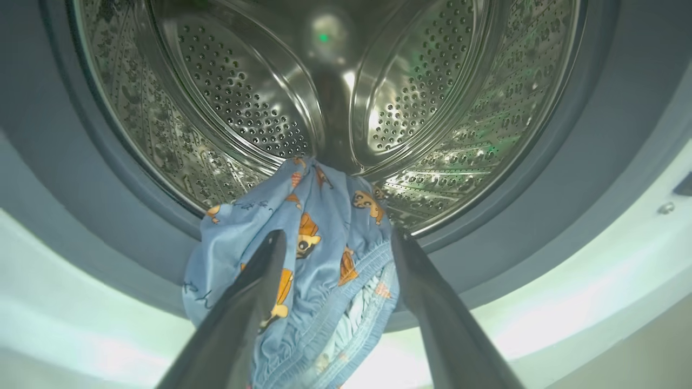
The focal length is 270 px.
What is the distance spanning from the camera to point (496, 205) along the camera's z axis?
203 mm

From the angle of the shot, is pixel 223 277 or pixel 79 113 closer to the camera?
pixel 79 113

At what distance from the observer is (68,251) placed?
116mm

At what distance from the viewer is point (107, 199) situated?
13.2cm

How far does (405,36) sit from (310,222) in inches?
12.32

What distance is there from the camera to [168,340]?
6.96 inches

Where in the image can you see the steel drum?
(244, 97)

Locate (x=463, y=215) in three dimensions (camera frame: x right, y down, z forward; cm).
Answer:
(10.1, 2.3, 22.5)

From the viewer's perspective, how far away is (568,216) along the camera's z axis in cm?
15.4

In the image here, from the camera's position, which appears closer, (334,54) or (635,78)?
(635,78)

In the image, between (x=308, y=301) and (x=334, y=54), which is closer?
(x=308, y=301)

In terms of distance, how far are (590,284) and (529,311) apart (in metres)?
0.048

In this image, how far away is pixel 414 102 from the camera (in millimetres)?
427

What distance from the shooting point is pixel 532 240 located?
0.170 m

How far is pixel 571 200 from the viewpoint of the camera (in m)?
0.154

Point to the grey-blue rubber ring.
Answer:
(594, 161)

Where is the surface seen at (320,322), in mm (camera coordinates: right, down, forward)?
(-16, 90, 178)

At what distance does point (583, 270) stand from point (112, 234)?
292 mm

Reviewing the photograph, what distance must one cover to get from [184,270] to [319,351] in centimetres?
10.0
